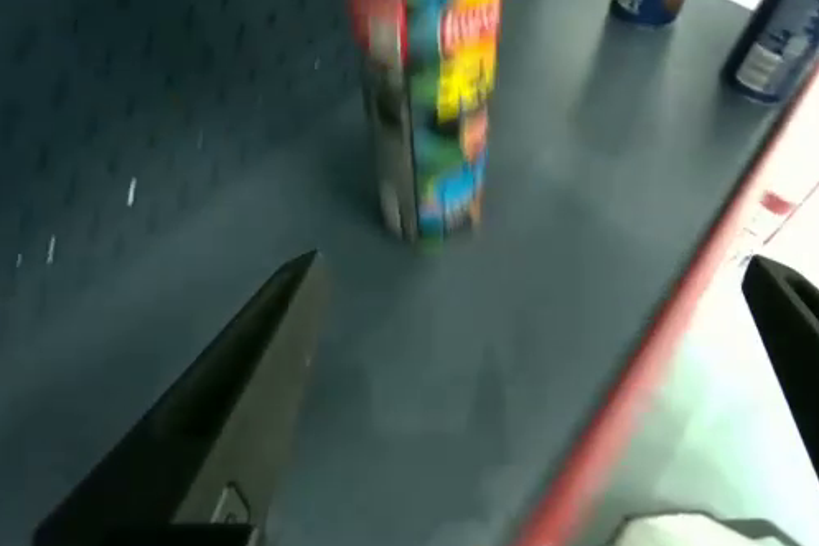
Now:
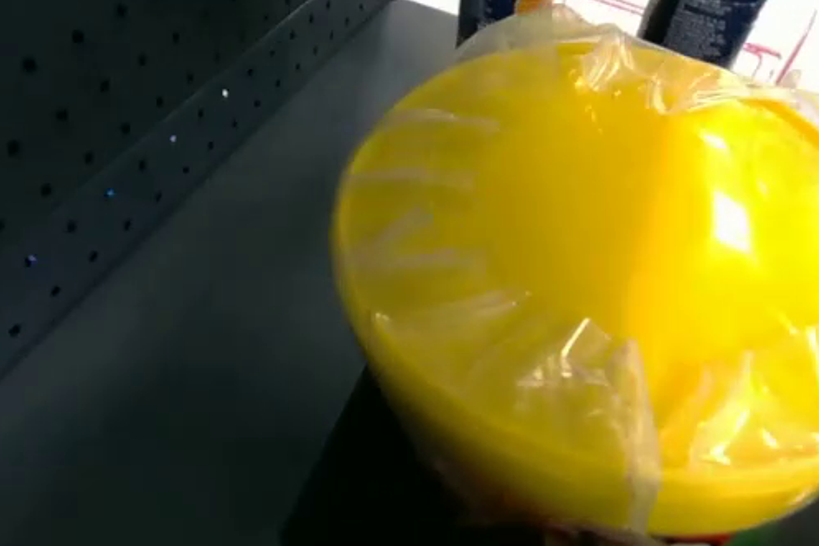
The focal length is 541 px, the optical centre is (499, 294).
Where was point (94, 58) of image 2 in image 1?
out of view
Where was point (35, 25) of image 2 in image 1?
out of view
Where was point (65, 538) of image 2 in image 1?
[318, 233]
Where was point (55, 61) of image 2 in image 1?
out of view
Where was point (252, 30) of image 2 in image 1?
out of view
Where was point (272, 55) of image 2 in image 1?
out of view
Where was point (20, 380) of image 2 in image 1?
[296, 141]
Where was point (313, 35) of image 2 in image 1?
out of view
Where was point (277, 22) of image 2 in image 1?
out of view
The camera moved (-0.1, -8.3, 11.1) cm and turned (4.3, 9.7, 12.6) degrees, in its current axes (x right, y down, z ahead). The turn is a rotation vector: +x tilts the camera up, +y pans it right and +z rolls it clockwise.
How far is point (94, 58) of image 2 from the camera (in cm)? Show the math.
In image 1: out of view, so can't triangulate
Depth by eye ≈ 25.7 cm
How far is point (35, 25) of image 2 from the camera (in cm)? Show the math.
In image 1: out of view, so can't triangulate
Depth by eye ≈ 22.8 cm
